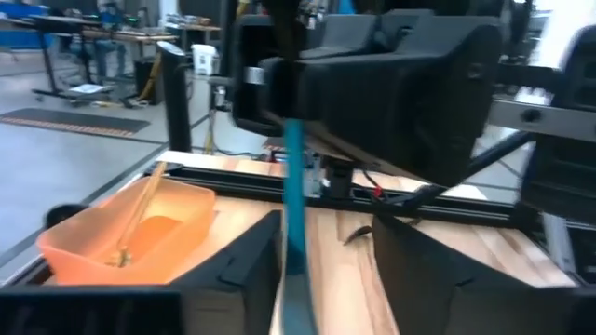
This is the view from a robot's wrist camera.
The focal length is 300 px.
> How far ahead of the fingertips is the orange bin seen at <77, 245>, measured along the gripper's pointing direction?
The approach depth from the fingertips to the orange bin seen at <77, 245> is about 21.6cm.
> What is the lateral distance, with direction, from the gripper tips to the orange bin seen at <77, 245>?
Taken left-right from the claw, the orange bin seen at <77, 245> is located 28.5cm left.
> Which vertical adjustment, up or down in the camera picture, aims the jaws straight at the orange bin seen at <77, 245>?
To aim directly at the orange bin seen at <77, 245>, the end effector must shift, in its own camera frame, down.
